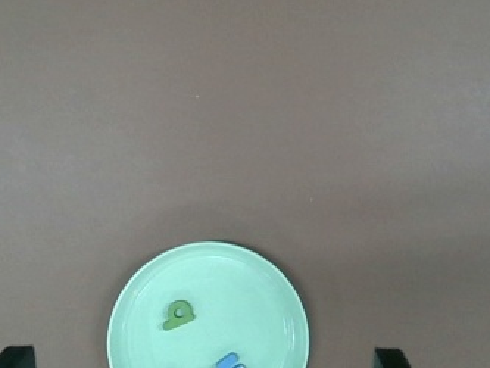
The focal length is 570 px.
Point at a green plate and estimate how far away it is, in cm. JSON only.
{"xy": [208, 328], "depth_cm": 58.8}
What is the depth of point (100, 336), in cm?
58.7
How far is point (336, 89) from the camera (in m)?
0.61
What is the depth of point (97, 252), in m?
0.59
